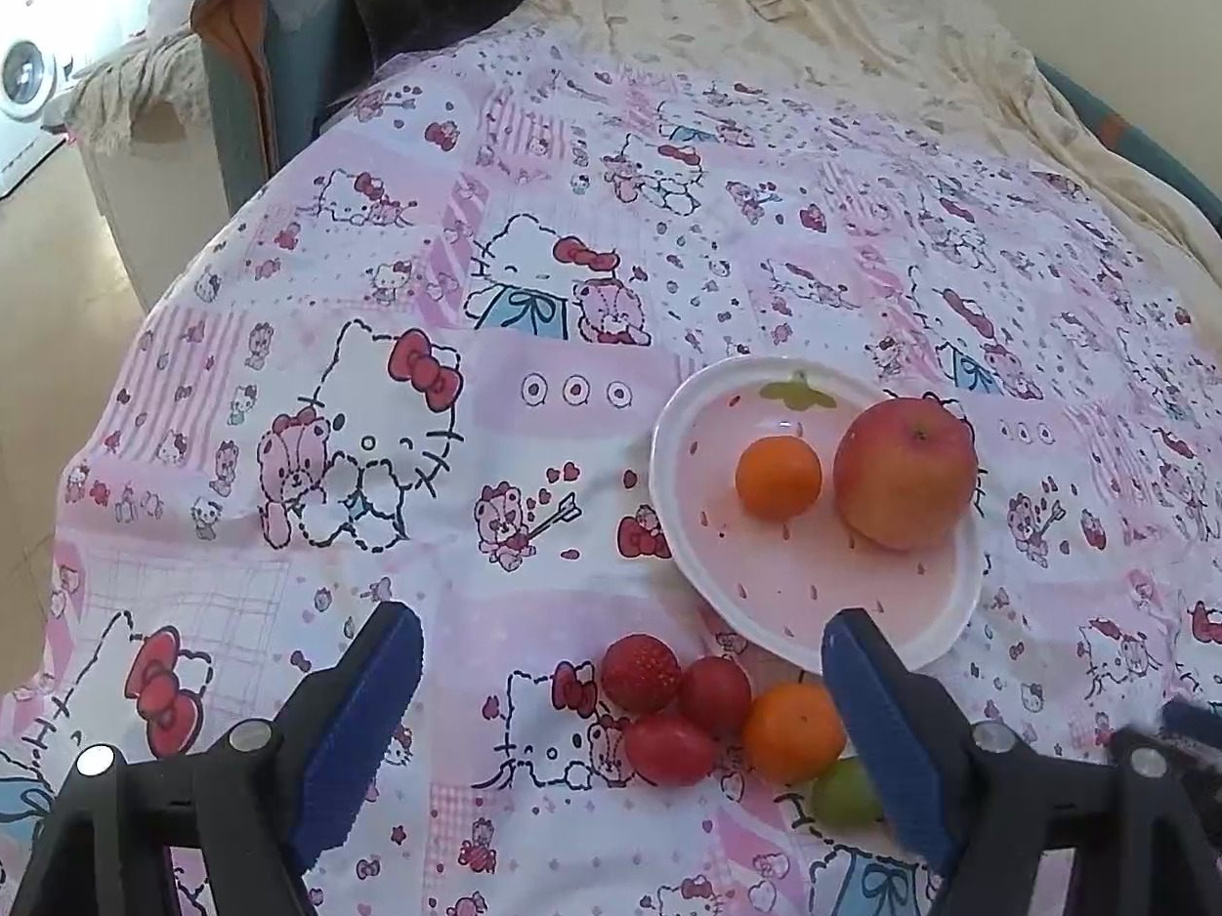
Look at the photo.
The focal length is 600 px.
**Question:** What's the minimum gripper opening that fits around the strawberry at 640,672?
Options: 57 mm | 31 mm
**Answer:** 31 mm

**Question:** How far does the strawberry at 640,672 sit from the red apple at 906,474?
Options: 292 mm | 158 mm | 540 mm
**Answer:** 158 mm

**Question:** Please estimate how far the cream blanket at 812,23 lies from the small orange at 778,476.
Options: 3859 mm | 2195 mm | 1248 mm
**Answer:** 1248 mm

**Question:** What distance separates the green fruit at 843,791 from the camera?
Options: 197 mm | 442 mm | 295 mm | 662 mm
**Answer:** 197 mm

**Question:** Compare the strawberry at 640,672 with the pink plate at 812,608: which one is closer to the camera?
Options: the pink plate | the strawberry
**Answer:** the strawberry

